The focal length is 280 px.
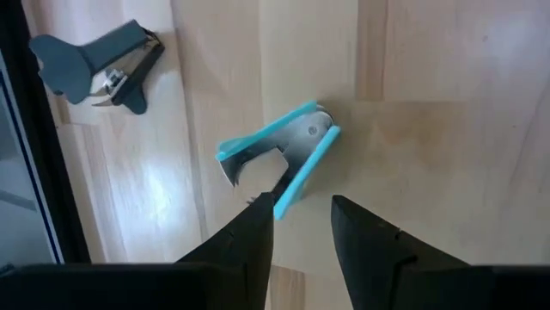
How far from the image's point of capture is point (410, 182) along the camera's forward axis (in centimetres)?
11.9

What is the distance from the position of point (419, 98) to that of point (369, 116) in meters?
0.020

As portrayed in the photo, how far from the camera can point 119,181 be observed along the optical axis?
0.201 metres

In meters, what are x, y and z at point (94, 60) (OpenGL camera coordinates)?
(-0.087, 0.046, -0.131)

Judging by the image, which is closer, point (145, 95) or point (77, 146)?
point (145, 95)

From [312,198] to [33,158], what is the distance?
219mm

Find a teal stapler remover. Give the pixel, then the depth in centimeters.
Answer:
[302,135], 12.3 centimeters

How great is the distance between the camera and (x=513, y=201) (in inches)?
4.14

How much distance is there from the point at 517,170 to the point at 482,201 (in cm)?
1.6

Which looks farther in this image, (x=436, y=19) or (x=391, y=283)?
(x=436, y=19)

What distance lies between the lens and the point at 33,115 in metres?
0.211

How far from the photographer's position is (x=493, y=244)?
0.112 m

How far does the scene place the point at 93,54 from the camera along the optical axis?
131mm

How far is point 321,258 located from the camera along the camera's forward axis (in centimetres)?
14.8

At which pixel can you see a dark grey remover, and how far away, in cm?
[115,46], 13.4 cm

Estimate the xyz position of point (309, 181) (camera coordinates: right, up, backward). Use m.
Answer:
(0.016, -0.012, -0.138)

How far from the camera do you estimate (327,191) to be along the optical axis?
0.445 ft

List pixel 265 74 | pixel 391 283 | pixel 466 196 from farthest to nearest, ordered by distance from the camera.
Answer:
pixel 265 74 > pixel 466 196 > pixel 391 283

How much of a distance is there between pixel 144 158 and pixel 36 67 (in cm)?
11.4
